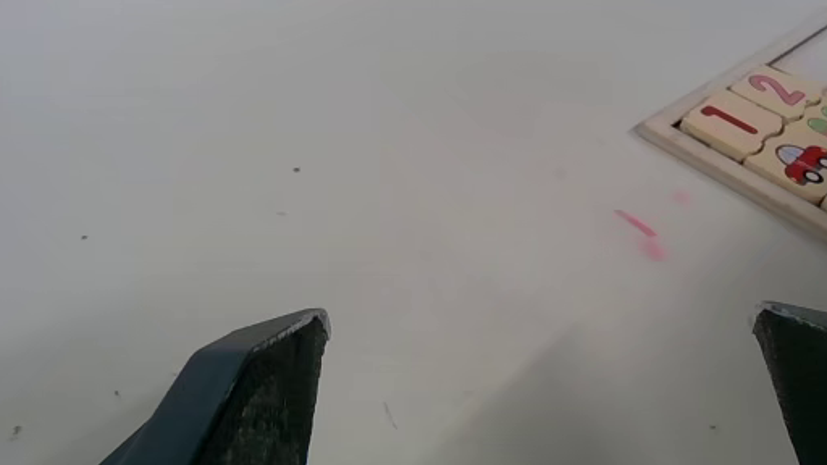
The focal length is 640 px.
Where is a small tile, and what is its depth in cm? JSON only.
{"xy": [729, 123], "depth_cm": 23.1}
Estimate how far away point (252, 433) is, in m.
0.071
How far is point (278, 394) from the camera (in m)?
0.080
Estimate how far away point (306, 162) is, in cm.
19.3
